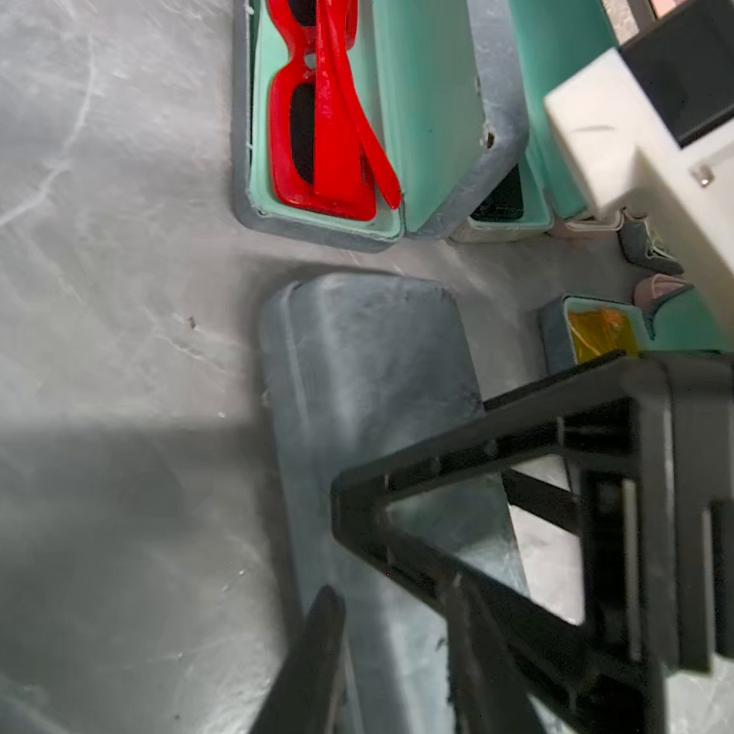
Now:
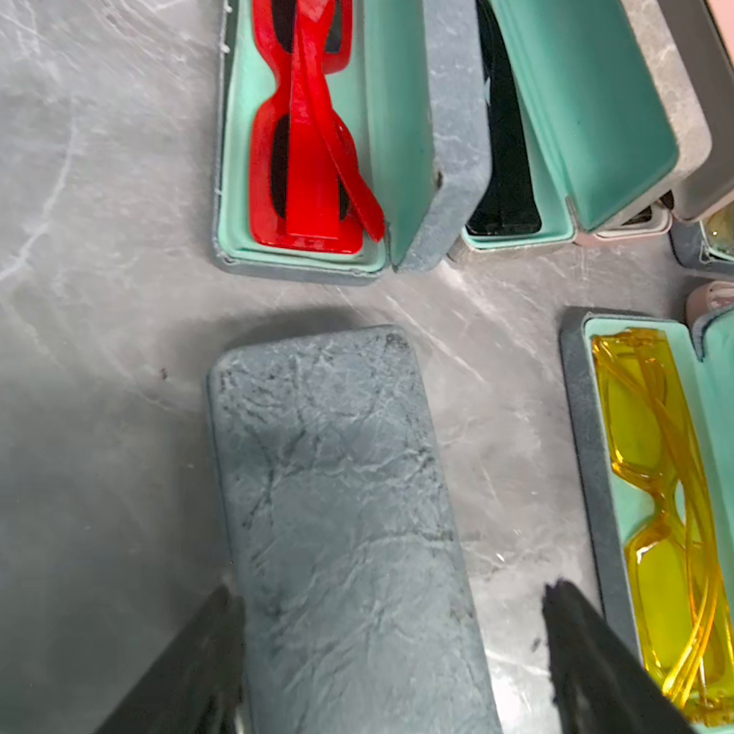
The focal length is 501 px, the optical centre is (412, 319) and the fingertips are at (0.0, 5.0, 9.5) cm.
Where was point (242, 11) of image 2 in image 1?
out of view
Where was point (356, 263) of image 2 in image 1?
[373, 229]
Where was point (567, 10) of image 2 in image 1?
[551, 21]
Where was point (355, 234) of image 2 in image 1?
[370, 203]
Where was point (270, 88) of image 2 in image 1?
[284, 57]
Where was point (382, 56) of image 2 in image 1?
[391, 41]
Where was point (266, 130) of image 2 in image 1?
[284, 96]
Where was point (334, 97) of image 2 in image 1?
[352, 74]
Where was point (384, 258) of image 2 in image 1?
[398, 226]
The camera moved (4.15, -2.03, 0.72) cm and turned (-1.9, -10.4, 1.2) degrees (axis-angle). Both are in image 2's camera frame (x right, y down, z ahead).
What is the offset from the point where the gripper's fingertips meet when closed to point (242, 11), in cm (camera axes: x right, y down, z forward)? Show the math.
Match in image 1: out of view, so can't triangulate
Depth by eye ≈ 20.6 cm
Right of the camera ≈ -7.0 cm
Down from the camera ≈ -11.9 cm
Offset = (right, down, depth) - fingertips = (-7.0, -11.9, 20.6) - (0.0, 5.0, 9.5) = (-7.0, -16.9, 11.1) cm
Would closing now pinch that exact spot? no
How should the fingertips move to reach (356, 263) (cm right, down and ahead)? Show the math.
Match in image 1: (373, 229)
Lens distortion: small
With the camera's turn undone = (373, 229) rotated by (1.9, 10.4, -1.2) degrees = (462, 211)
Disparity in x = 462 - 356 = 106 px
Pixels from centre = 462 - 412 = 50 px
Depth = (focal length * move right - pixels from centre * move ahead) / disparity = (501 * 4.15 - 50 * 0.72) / 106 = (2079.15 - 36) / 106 = 2043.15 / 106 = 19.3 cm
Right of the camera ≈ -2.2 cm
Down from the camera ≈ -2.0 cm
Offset = (right, down, depth) - fingertips = (-2.2, -2.0, 19.3) - (0.0, 5.0, 9.5) = (-2.2, -7.0, 9.8) cm
Would closing now pinch that exact spot? no
